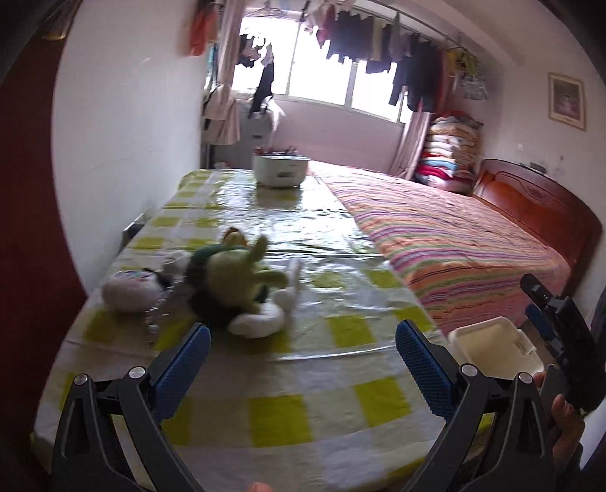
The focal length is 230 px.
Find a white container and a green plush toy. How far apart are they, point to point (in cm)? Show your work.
White container: pixel (280, 170), depth ≈ 77.8 cm
Green plush toy: pixel (235, 276), depth ≈ 23.2 cm
Gap in the image plane ≈ 32.4 cm
Depth gap = 77.8 - 23.2 = 54.6 cm
Total distance = √(gap in the image plane² + depth gap²) = √(32.4² + 54.6²) = 63.5 cm
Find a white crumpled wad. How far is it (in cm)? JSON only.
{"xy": [261, 322], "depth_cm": 22.4}
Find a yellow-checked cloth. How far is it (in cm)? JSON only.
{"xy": [288, 409], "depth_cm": 19.0}
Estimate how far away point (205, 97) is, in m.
1.299
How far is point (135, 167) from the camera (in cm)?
63.4
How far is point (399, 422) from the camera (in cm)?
18.1
